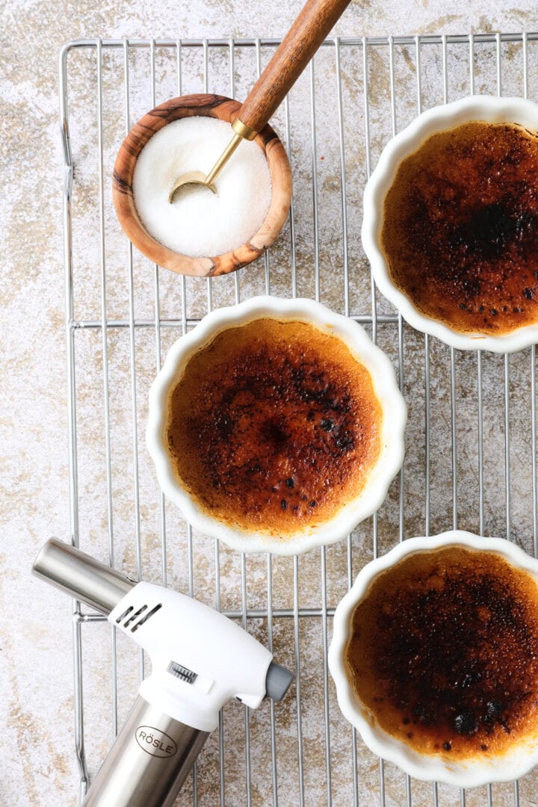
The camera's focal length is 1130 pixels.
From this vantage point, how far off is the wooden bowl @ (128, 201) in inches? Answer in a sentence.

It's roughly 20.5 inches from the lens.

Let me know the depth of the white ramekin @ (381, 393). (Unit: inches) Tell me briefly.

20.5 inches from the camera.

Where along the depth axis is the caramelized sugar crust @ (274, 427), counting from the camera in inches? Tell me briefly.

About 21.2 inches from the camera.

